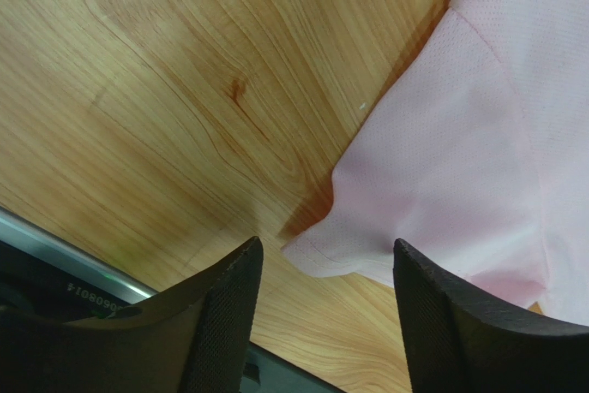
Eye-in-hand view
Input: For alignment with the pink cloth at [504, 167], would you move the gripper left or right?
Output: right
Input: Measured only along the gripper's pointing direction, how far away from the fingertips is the pink cloth?
Output: around 4.2 cm
